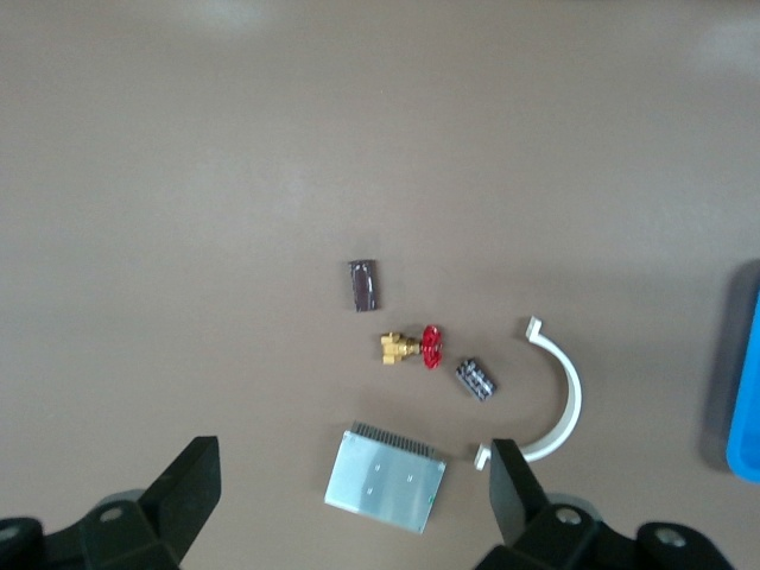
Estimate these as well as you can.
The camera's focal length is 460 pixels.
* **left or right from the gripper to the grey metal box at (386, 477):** right
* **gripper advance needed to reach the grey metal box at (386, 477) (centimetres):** 38.6
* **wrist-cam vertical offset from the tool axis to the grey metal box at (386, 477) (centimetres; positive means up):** -20.4
